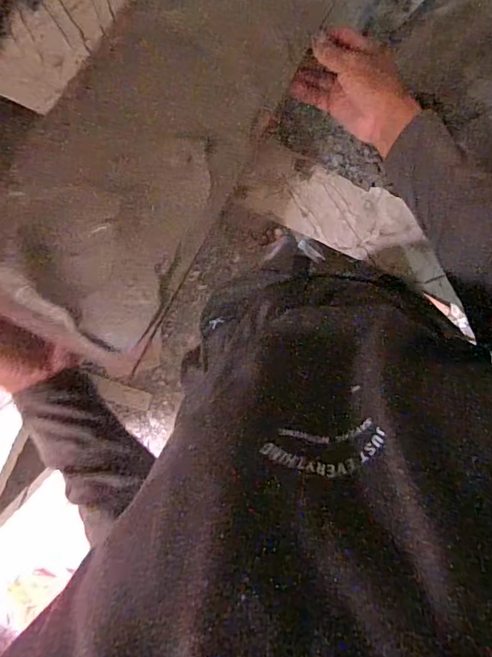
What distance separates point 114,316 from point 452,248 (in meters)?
0.316

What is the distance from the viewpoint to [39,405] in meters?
0.488

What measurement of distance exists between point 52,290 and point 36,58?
0.302m

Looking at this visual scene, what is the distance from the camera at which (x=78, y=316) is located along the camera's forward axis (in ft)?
1.448

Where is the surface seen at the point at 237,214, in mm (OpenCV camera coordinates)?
(-7, -138, 540)

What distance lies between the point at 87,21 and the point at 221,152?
0.266 meters

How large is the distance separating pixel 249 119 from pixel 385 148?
140 mm

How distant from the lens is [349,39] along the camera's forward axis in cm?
45.0

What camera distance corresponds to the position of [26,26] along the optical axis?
52.7 cm

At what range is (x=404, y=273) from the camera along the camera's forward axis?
54.9cm

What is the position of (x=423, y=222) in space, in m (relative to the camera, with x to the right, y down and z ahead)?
(0.179, -0.107, 0.438)

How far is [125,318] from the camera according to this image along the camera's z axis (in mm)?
442

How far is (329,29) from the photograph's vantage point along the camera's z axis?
45.3 centimetres

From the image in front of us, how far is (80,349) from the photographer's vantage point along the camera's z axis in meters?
0.447

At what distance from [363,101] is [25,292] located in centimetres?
36.8

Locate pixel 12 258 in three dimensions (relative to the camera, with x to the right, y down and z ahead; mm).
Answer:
(-205, -69, 447)

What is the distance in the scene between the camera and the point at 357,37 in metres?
0.447

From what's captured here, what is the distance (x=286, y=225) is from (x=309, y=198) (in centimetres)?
4.3
